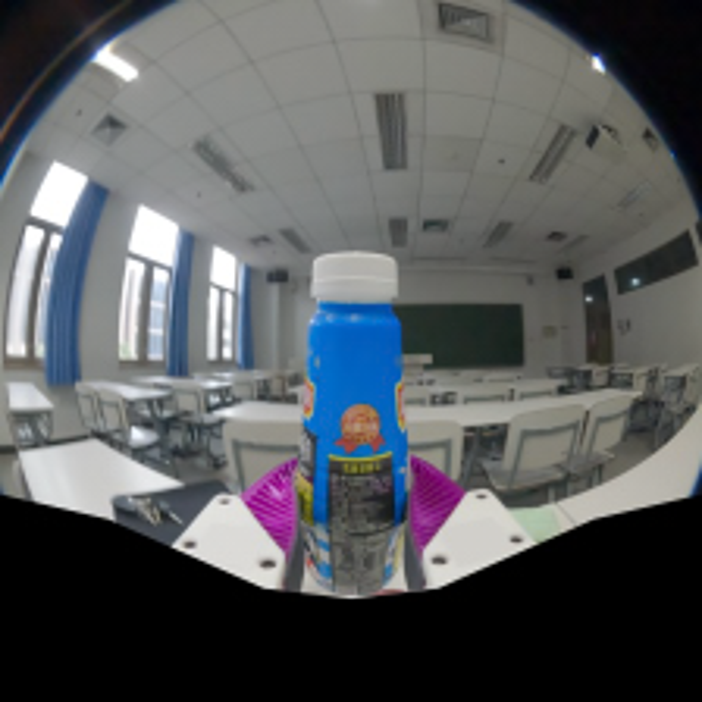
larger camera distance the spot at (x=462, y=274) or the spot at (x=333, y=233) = The spot at (x=462, y=274)
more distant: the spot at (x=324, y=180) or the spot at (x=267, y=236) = The spot at (x=267, y=236)
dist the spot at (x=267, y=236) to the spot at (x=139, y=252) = 199 cm
